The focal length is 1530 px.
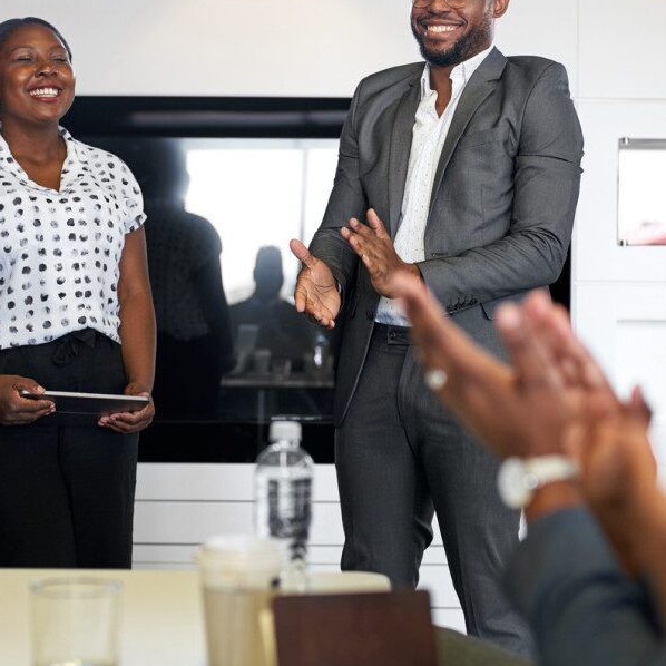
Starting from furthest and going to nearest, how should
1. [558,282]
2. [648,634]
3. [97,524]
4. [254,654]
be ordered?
1. [558,282]
2. [97,524]
3. [254,654]
4. [648,634]

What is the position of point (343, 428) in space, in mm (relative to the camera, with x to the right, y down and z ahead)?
(20, 182, 2940)

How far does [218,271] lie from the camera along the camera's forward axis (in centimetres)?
443

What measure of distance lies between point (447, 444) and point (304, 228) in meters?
1.74

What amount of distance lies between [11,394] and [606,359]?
200cm

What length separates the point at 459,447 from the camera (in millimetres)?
2828

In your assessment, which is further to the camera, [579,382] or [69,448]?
[69,448]

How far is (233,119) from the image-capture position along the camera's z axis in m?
4.42

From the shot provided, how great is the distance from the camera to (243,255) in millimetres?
4438

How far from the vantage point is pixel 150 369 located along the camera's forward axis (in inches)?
121

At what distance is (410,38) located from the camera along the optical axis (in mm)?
4392

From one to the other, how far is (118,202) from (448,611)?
184cm

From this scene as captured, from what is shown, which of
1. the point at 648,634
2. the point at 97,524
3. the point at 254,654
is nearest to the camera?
the point at 648,634

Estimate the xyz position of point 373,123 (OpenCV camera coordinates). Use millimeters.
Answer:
(82, -425, 3100)

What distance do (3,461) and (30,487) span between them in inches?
2.9

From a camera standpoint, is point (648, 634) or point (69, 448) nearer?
point (648, 634)

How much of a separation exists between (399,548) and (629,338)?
1.62 metres

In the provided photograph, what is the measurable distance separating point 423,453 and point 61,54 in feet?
3.67

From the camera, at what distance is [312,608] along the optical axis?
4.24ft

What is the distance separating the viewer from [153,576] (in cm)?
189

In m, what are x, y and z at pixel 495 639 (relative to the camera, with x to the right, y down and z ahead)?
(0.30, 0.57, 2.83)

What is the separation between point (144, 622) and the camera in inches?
64.4

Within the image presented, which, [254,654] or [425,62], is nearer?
[254,654]
